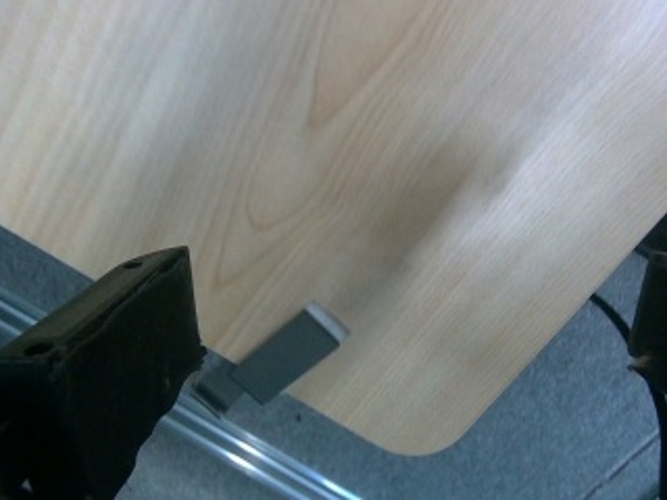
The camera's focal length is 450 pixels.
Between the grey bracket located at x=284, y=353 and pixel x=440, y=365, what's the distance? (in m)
Somewhere around 0.063 m.

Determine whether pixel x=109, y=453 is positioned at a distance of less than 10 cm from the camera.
yes

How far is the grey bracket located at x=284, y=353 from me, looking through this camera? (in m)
I'd estimate 0.184 m.

